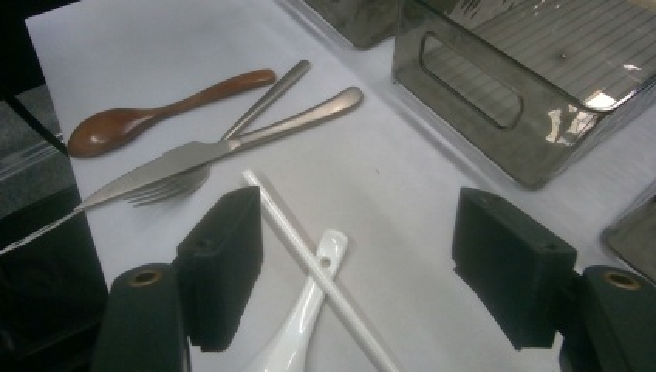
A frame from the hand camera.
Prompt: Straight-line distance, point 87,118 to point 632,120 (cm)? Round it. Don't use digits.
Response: forty-two centimetres

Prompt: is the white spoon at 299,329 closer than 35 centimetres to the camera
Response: yes

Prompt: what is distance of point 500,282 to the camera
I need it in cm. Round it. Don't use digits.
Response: eight centimetres

